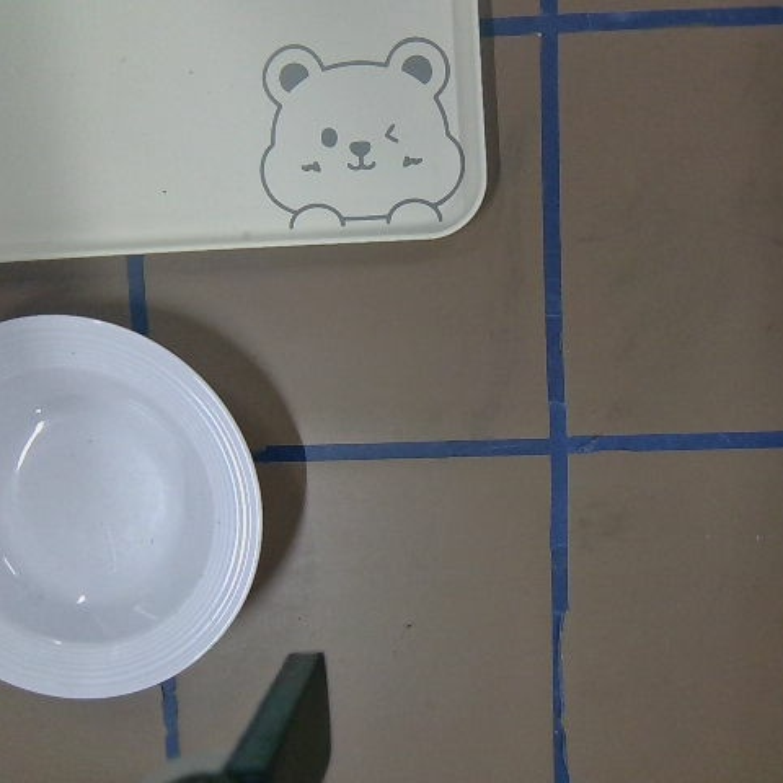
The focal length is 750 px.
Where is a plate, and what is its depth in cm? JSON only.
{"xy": [119, 506], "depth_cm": 45.0}
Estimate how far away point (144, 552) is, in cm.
45.2
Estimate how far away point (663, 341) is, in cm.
43.8
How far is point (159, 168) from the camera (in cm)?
42.9
